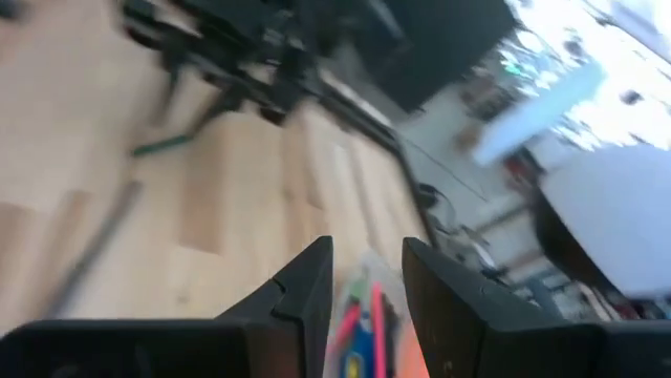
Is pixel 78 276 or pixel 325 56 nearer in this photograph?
pixel 78 276

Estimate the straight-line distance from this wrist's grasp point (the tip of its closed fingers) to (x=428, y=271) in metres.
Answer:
0.03

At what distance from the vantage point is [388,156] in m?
0.85

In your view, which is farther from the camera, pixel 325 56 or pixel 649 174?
pixel 325 56

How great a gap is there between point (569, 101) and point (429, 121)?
5.543 feet

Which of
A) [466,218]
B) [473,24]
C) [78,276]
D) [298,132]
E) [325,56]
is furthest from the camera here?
[466,218]

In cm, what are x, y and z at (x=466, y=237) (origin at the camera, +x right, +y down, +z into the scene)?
(140.8, 50.6, 370.3)

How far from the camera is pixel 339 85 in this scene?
806 mm

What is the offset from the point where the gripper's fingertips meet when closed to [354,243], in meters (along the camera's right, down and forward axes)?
(0.017, 0.061, 0.415)

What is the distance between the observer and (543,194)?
461 millimetres

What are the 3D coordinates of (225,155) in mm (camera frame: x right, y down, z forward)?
(-137, -44, 420)

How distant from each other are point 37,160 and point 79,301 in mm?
118

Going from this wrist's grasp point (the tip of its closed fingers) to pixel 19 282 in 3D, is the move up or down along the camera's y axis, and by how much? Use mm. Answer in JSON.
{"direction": "down", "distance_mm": 40}

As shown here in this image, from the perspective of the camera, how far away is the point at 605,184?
405 mm

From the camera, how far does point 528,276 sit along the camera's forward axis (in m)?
3.00

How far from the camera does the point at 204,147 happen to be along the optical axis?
40.0 cm

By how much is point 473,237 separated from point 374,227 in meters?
3.56

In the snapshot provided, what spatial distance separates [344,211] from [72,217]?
0.37m

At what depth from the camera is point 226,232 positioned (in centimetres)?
35.7

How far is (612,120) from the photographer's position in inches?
147.37

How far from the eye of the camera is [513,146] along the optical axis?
4504mm

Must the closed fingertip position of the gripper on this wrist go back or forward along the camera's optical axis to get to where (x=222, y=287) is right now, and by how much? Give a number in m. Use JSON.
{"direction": "forward", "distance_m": 0.209}

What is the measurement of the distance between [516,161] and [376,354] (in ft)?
15.67

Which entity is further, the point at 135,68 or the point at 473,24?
the point at 473,24

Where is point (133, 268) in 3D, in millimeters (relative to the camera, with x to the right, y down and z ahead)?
(-162, 61, 269)

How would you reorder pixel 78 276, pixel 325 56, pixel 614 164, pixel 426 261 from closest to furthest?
1. pixel 426 261
2. pixel 78 276
3. pixel 614 164
4. pixel 325 56
